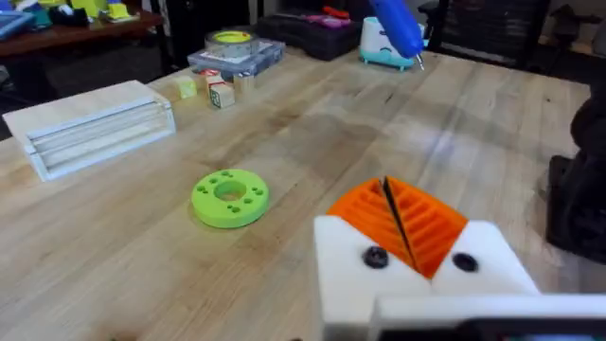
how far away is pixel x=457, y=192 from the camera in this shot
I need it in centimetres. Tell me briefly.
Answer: 45.0 cm, roughly.
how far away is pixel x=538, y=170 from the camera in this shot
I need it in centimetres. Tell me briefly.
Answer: 49.6 cm, roughly.
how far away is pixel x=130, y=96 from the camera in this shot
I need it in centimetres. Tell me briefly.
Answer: 51.9 cm, roughly.
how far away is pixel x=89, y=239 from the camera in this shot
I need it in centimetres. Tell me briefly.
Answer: 36.5 cm, roughly.
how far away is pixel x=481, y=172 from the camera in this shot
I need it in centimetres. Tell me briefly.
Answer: 48.6 cm, roughly.
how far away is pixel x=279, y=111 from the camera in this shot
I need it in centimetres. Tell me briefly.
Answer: 61.0 cm, roughly.
